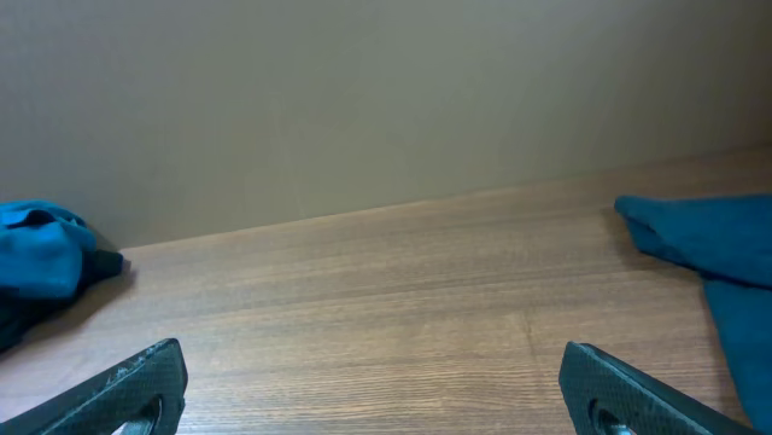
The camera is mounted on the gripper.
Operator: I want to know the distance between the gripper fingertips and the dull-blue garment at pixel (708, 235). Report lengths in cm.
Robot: 37.6
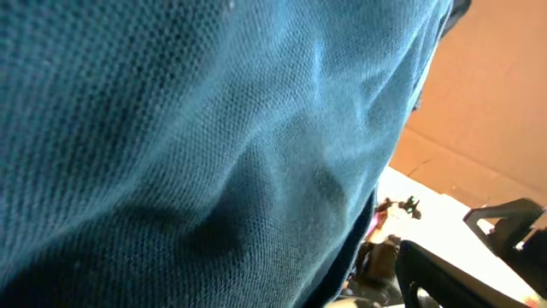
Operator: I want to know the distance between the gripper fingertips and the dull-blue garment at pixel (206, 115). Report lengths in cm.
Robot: 5.5
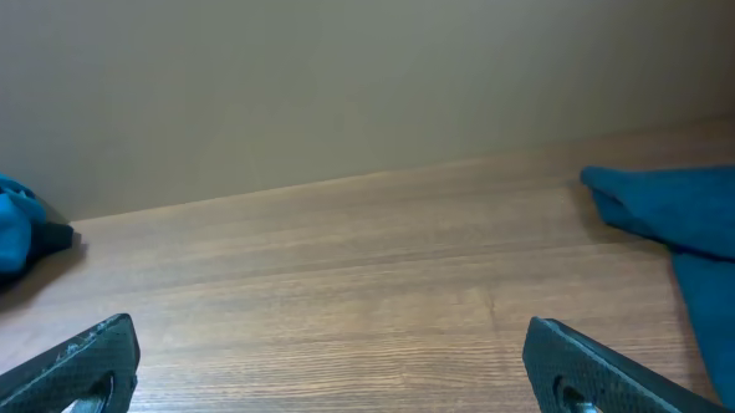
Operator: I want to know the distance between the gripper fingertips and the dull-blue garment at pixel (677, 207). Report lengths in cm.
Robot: 37.6
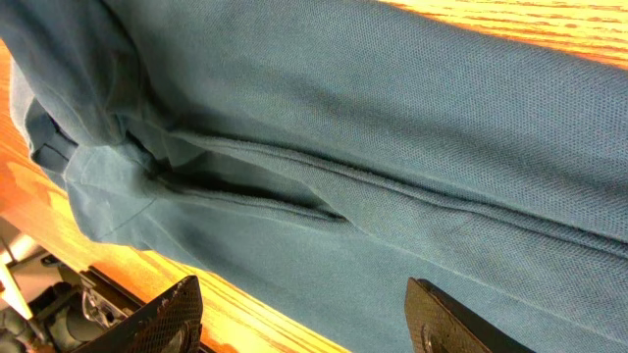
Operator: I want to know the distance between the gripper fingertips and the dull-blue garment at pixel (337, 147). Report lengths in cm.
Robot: 9.1
